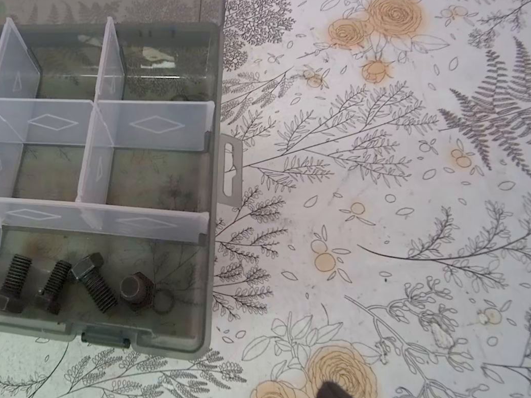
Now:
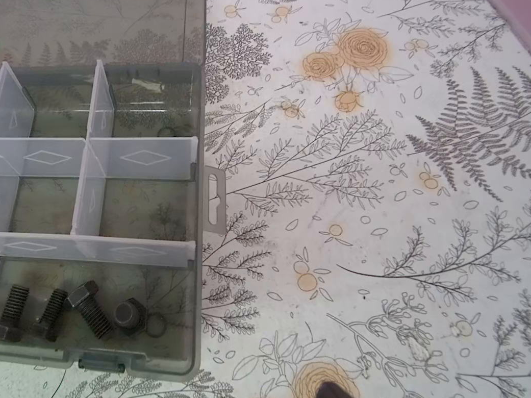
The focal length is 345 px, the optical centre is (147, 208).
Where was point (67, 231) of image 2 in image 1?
[72, 198]
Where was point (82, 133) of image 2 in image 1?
[90, 96]
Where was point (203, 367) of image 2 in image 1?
[212, 346]
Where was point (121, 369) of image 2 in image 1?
[126, 344]
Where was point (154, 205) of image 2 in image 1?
[164, 177]
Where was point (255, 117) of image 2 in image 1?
[275, 87]
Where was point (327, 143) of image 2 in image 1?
[352, 116]
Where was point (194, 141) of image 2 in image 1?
[210, 106]
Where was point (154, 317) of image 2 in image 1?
[162, 293]
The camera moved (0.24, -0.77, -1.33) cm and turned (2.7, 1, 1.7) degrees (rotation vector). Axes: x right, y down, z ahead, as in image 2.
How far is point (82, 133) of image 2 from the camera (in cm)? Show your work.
In image 1: (90, 96)
Lens distortion: small, but non-square pixels can throw off triangulation
Depth by eye ~ 29.8 cm
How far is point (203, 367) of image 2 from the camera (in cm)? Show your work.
In image 1: (212, 346)
Lens distortion: small, but non-square pixels can throw off triangulation
Depth by eye ~ 22.4 cm
